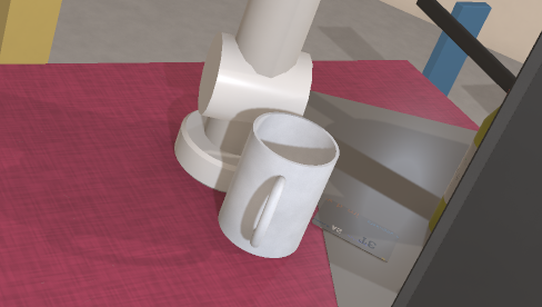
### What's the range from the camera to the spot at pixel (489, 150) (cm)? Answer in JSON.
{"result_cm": 64.9}

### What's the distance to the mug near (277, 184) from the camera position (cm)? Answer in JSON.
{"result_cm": 80.8}

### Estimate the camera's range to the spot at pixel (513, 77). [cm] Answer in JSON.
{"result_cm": 111.5}

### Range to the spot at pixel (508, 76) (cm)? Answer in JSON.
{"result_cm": 111.5}

